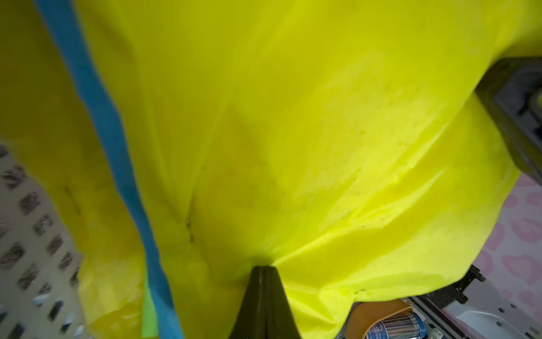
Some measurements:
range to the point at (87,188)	0.085 m
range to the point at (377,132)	0.072 m
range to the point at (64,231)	0.084 m
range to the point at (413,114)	0.074 m
